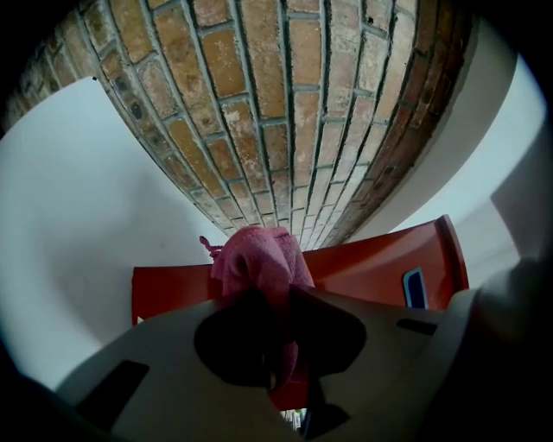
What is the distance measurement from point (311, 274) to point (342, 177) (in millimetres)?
325

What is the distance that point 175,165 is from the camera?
238mm

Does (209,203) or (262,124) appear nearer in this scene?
(262,124)

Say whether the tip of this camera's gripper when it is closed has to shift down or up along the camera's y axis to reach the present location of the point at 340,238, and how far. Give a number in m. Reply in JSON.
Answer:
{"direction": "down", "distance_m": 0.062}

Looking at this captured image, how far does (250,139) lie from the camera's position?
0.23 m

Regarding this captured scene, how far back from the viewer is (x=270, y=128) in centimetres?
21.1

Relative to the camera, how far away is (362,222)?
628 millimetres

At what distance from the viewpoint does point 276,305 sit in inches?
3.54

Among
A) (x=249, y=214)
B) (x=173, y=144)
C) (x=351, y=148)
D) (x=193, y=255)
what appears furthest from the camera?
(x=249, y=214)

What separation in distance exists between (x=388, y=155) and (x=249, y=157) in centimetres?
37.0

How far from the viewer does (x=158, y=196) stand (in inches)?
8.98

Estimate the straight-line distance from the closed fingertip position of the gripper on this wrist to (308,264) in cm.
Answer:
3.1

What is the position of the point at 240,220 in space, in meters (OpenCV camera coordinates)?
(-0.134, -0.004, 0.485)

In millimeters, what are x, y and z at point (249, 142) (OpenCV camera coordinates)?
(-52, -155, 231)

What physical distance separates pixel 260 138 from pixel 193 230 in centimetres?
31.2

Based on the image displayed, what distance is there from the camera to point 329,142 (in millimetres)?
247

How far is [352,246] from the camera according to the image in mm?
130

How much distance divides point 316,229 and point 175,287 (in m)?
0.61

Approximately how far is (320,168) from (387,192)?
0.34m

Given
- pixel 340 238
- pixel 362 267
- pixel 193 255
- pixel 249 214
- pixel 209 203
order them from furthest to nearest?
pixel 340 238 → pixel 249 214 → pixel 209 203 → pixel 193 255 → pixel 362 267

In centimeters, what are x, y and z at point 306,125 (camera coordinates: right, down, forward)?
(5.7, -18.2, 21.1)

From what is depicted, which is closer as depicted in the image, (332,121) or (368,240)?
(368,240)

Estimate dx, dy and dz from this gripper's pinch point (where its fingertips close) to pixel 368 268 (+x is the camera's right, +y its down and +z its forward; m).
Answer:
(0.090, -0.004, 0.008)

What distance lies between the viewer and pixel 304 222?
0.56m

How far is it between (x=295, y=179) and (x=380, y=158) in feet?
0.81

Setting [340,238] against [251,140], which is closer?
[251,140]

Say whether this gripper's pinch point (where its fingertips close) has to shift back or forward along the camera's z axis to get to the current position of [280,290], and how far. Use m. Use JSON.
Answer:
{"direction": "back", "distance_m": 0.019}
